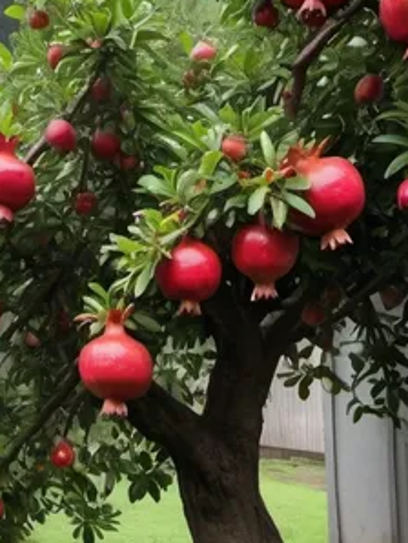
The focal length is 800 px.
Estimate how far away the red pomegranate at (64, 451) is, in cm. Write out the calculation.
Opposite edges: (63, 438), (63, 468)
Physical size ≈ 11.3 cm
Size in the image = 468 - 438 = 30 px
Depth = focal length · physical size / size in the image = 800 · 11.3 / 30 = 301.3 cm
